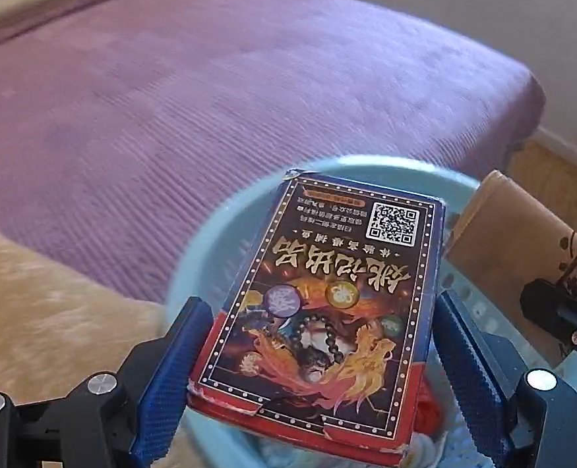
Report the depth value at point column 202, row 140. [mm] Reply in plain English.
593 millimetres, roughly.

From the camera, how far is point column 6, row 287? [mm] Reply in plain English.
Roughly 181 millimetres from the viewpoint.

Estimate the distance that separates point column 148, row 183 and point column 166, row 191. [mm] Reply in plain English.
34 millimetres or so.

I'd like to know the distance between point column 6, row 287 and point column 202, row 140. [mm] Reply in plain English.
Close to 447 millimetres.

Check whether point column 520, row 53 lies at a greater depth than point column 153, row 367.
yes

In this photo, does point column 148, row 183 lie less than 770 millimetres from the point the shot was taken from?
yes

